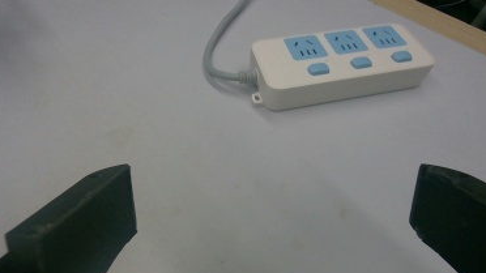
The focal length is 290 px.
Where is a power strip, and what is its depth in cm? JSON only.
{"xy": [341, 62], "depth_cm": 26.0}
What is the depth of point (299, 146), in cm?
24.0
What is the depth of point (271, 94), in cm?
24.7
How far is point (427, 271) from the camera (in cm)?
18.5
